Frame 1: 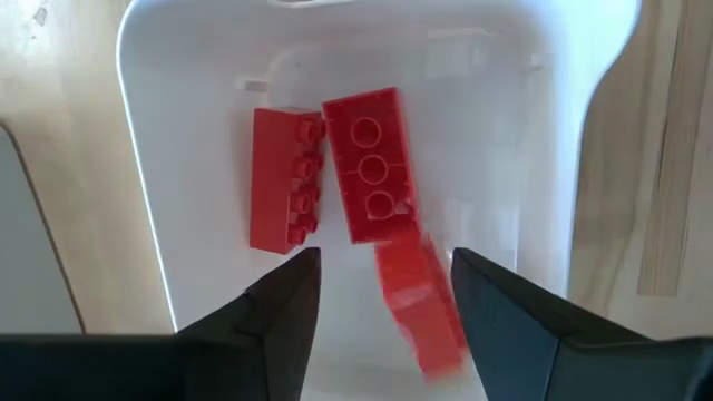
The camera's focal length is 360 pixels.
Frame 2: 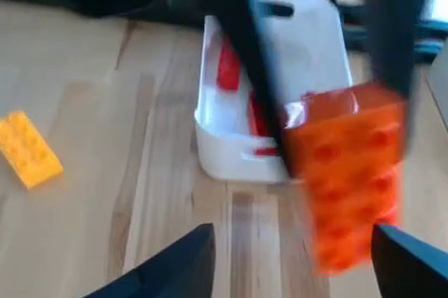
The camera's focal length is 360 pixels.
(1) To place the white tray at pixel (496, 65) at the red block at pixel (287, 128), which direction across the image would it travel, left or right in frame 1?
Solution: left
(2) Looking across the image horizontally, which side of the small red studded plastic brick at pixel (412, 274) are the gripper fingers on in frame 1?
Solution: left
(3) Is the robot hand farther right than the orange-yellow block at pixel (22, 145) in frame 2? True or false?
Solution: true
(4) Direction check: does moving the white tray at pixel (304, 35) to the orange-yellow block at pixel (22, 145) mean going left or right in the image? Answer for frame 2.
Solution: left
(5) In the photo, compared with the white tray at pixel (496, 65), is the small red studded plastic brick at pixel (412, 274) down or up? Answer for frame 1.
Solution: down
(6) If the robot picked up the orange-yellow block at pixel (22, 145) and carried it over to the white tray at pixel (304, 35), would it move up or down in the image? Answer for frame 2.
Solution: up
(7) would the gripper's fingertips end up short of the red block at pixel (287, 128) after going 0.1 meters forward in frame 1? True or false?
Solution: false
